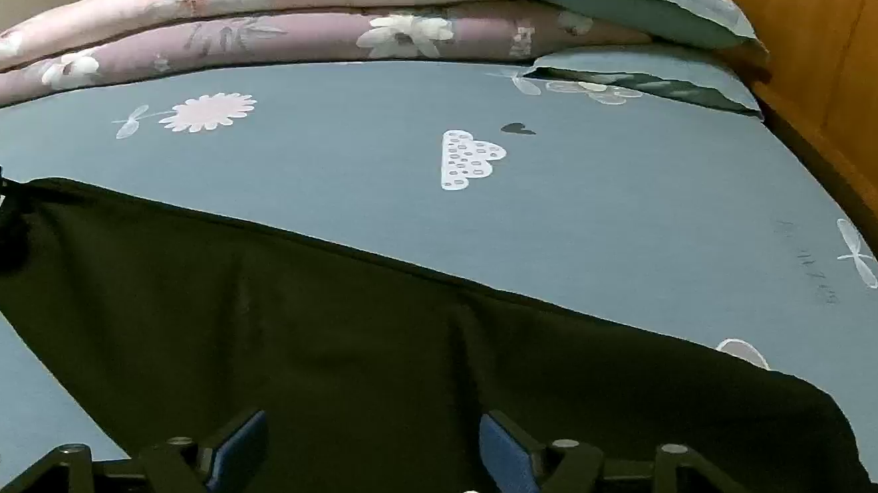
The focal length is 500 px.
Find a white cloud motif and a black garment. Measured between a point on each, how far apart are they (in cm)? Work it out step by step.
White cloud motif: at (465, 158), depth ≈ 50.1 cm
Black garment: at (173, 319), depth ≈ 34.6 cm
Offset in the image plane ≈ 29.5 cm
Depth offset = 50.1 - 34.6 = 15.5 cm
Distance = √(offset in the image plane² + depth offset²) = √(29.5² + 15.5²) = 33.3 cm
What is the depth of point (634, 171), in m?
0.480
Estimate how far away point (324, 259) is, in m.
0.377
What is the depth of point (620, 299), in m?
0.346
